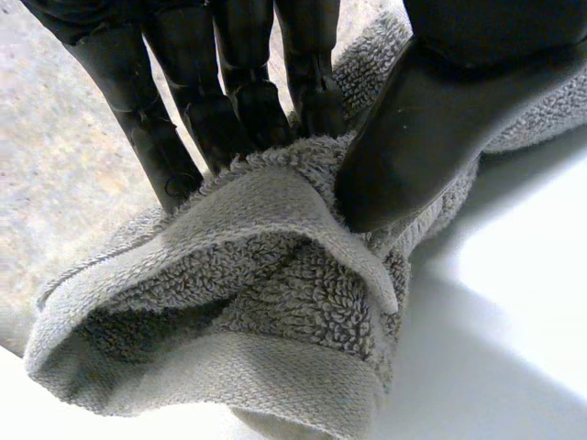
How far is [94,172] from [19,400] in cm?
29.7

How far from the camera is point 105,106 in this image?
1.612 feet

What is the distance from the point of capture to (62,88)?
0.470 meters

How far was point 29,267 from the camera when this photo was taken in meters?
0.489

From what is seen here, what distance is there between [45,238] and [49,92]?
7.71 inches

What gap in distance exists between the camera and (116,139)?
502 mm

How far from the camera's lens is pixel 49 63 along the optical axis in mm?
461

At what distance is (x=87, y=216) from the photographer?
0.505 m

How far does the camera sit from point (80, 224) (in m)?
0.503

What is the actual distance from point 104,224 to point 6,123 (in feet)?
0.557

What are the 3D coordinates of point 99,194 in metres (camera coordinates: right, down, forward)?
(-0.275, -0.040, 0.505)

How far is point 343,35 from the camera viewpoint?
1.957ft

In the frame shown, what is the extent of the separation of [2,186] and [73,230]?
9.9 cm

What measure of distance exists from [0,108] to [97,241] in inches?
7.98

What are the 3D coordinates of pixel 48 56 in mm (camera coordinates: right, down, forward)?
(-317, -215, 459)

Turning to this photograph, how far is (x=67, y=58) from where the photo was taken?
1.530ft

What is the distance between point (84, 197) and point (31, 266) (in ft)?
0.385

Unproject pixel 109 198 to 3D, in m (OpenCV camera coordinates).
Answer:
(-0.264, -0.035, 0.511)
